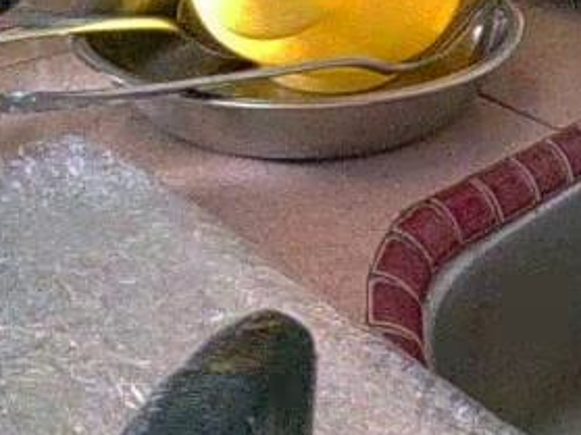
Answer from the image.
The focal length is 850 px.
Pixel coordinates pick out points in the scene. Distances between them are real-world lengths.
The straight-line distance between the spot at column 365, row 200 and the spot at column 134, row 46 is 115 mm.
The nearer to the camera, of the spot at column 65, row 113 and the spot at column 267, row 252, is the spot at column 267, row 252.
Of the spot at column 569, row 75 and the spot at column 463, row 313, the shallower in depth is the spot at column 463, row 313.
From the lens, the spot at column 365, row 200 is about 265 mm away.
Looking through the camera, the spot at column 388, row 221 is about 256 mm away.
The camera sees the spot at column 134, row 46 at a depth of 327 mm.
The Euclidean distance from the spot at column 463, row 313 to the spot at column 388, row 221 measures 39 mm.
